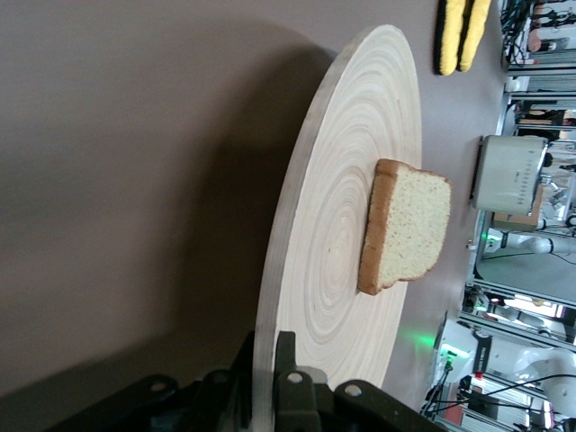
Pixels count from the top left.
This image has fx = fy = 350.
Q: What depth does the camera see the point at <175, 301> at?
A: 6.2 inches
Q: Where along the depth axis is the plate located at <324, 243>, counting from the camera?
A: 8.7 inches
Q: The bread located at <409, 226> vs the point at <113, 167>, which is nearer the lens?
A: the point at <113, 167>
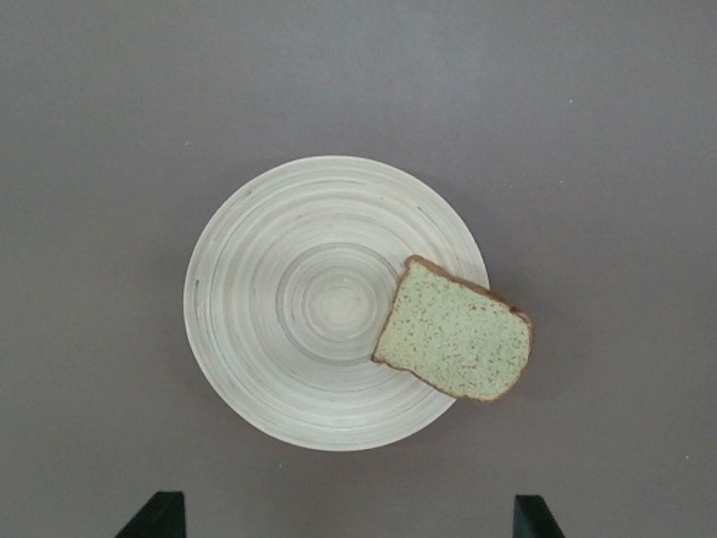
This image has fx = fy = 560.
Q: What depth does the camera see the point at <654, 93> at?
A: 20.5 inches
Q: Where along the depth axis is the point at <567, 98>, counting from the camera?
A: 20.7 inches
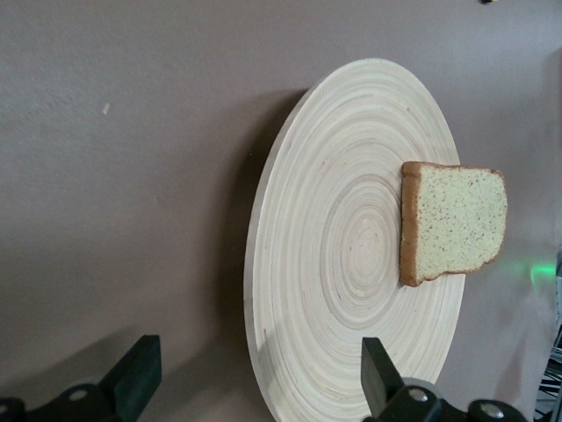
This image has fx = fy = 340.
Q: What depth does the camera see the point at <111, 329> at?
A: 6.5 inches
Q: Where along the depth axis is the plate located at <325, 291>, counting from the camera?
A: 9.8 inches
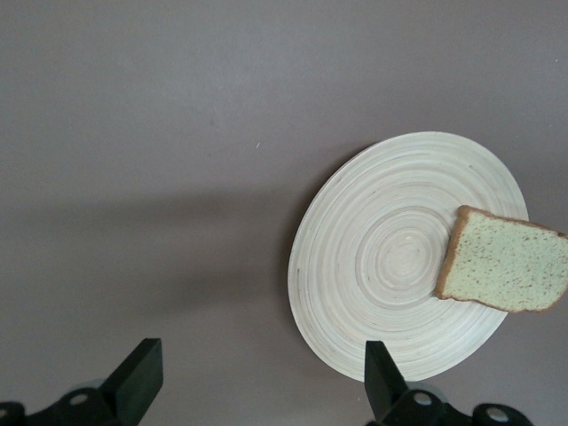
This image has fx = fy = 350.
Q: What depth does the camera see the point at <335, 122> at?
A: 14.6 inches
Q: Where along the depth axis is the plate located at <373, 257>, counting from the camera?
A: 15.8 inches
